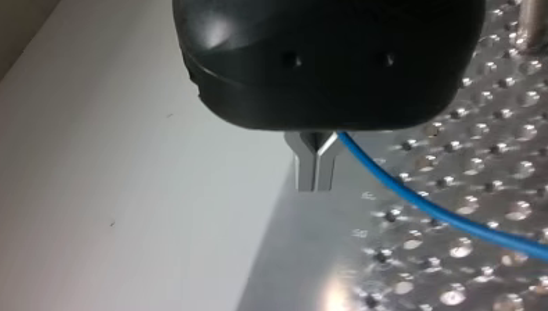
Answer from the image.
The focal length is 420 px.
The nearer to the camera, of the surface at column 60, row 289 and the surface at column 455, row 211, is the surface at column 455, row 211.
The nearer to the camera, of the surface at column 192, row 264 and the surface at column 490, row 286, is the surface at column 490, row 286.
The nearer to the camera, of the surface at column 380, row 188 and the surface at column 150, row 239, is the surface at column 380, row 188.
